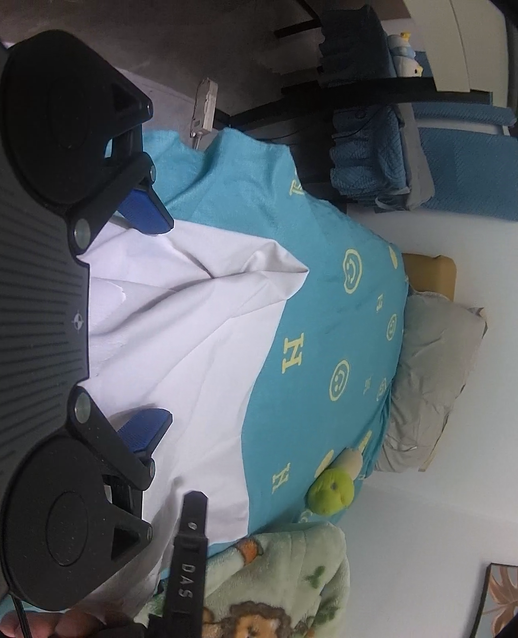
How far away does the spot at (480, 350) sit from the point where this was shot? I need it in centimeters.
86.0
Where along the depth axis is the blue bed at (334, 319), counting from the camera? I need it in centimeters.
43.7
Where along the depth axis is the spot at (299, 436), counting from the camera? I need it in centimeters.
41.7
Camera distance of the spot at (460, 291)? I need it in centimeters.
89.7
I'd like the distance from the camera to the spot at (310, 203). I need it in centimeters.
37.5
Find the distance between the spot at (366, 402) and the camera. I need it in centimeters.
70.8
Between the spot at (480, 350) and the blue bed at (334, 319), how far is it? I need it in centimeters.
89.8
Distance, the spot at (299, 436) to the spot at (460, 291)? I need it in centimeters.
93.9
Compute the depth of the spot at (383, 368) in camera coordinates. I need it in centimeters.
76.1
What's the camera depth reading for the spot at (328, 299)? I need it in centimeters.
40.7
